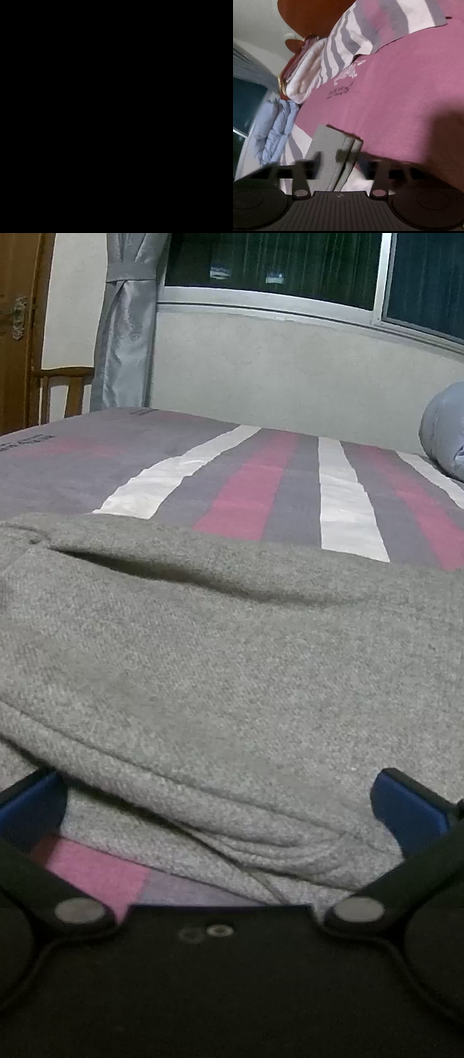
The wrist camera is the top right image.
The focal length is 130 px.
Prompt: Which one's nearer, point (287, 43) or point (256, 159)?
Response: Closer: point (256, 159)

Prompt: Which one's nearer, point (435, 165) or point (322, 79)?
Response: Closer: point (435, 165)

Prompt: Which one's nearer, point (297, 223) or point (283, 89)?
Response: Closer: point (297, 223)

